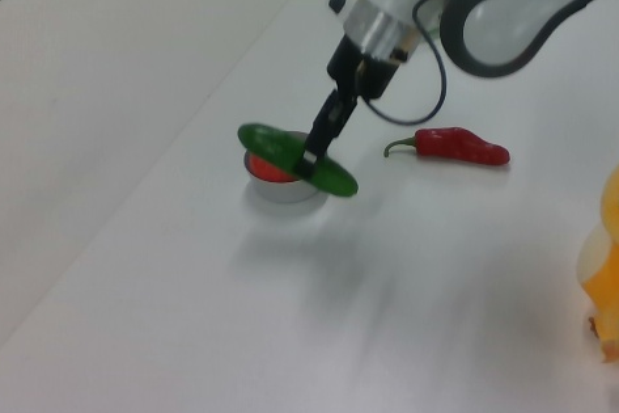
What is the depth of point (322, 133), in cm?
90.5
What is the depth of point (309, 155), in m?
0.945
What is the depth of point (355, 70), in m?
0.898
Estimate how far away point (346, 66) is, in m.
0.902
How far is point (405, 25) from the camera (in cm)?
86.7
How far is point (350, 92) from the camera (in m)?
0.907
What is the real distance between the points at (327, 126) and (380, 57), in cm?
9.7
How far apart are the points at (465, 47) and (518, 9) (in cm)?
6.2
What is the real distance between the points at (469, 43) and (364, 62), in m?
0.170
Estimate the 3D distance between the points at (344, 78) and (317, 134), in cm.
7.1
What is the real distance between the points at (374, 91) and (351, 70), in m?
0.038
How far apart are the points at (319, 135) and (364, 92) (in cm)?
7.1
